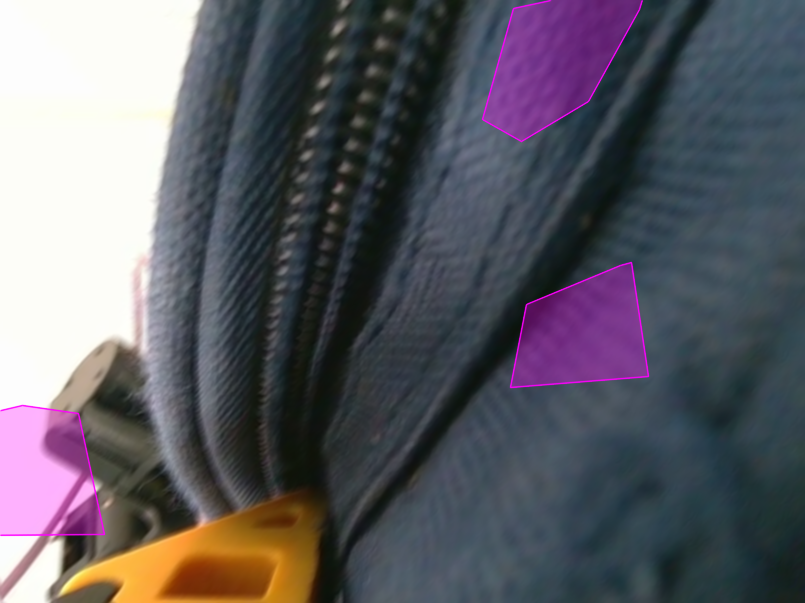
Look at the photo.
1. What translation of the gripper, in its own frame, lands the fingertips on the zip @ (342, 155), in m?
left: 0.003, up: 0.056 and back: 0.003
